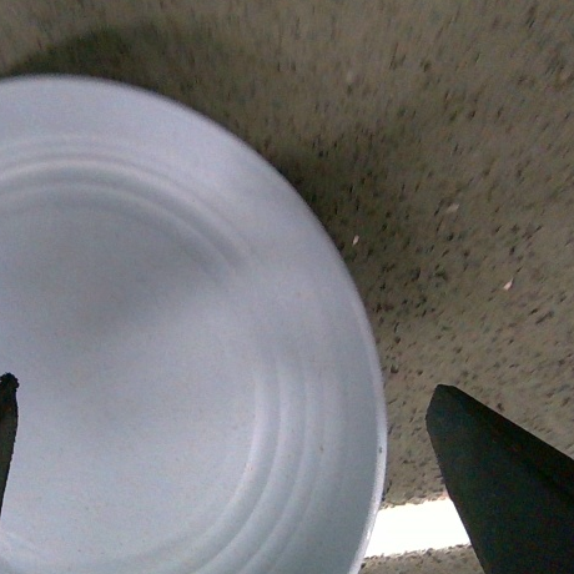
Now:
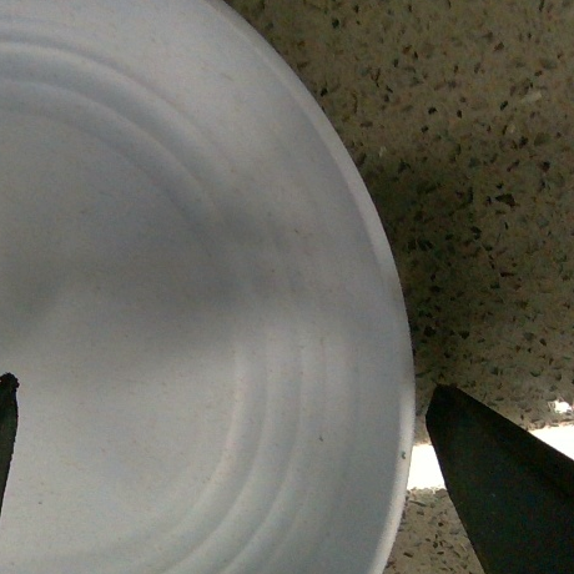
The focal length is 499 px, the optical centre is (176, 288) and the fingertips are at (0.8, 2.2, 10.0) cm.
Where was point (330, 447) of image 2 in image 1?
[329, 454]
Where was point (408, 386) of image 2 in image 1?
[380, 395]
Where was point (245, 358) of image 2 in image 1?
[262, 389]
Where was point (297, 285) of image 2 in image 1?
[299, 330]
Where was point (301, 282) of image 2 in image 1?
[301, 327]
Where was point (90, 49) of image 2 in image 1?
[133, 161]
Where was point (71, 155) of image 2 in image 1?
[125, 236]
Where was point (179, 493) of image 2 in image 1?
[212, 500]
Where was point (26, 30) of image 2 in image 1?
[94, 151]
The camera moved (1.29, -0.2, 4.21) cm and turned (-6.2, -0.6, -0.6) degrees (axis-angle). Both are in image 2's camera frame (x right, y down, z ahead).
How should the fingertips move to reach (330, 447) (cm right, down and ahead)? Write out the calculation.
Match in image 1: (329, 454)
Lens distortion: small
Corrected for the turn = (329, 454) rotated by (6.2, 0.6, 0.6) degrees = (329, 398)
Disparity in y = 398 - 447 = -49 px
Pixels from centre = 398 - 288 = 110 px
Depth = (focal length · move down - pixels from centre · move ahead) / disparity = (499 · (-0.2) - 110 · 4.21) / (-49) = (-99.8 - 463.1) / (-49) = -562.9 / (-49) = 11.5 cm
Right of the camera = (x - centre x) · depth / focal length = (330 - 176) · 11.5 / 499 = 3.5 cm
Down from the camera = (y - centre y) · depth / focal length = (447 - 288) · 11.5 / 499 = 3.7 cm
From the fingertips = (right, down, depth) - fingertips = (3.5, 3.7, 11.5) - (0.8, 2.2, 10.0) = (2.7, 1.5, 1.5) cm
Would the fingertips close on that exact spot? no
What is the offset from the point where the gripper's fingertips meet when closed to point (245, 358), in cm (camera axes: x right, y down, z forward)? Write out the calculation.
Match in image 1: (262, 389)
Lens distortion: small
Corrected for the turn = (262, 389) rotated by (6.2, 0.6, 0.6) degrees = (265, 335)
Disparity in y = 335 - 358 = -23 px
Pixels from centre = 335 - 288 = 47 px
Depth = (focal length · move down - pixels from centre · move ahead) / disparity = (499 · (-0.2) - 47 · 4.21) / (-23) = (-99.8 - 197.87) / (-23) = -297.67 / (-23) = 12.9 cm
Right of the camera = (x - centre x) · depth / focal length = (245 - 176) · 12.9 / 499 = 1.8 cm
Down from the camera = (y - centre y) · depth / focal length = (358 - 288) · 12.9 / 499 = 1.8 cm
From the fingertips = (right, down, depth) - fingertips = (1.8, 1.8, 12.9) - (0.8, 2.2, 10.0) = (1.0, -0.4, 2.9) cm
Would the fingertips close on that exact spot? no
